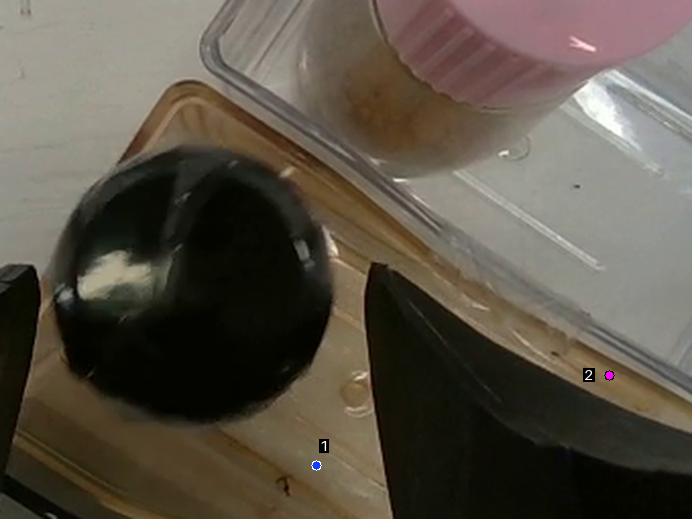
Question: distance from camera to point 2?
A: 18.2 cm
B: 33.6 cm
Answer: A: 18.2 cm

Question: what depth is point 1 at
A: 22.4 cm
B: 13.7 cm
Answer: A: 22.4 cm

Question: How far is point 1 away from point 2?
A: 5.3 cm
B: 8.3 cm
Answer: B: 8.3 cm

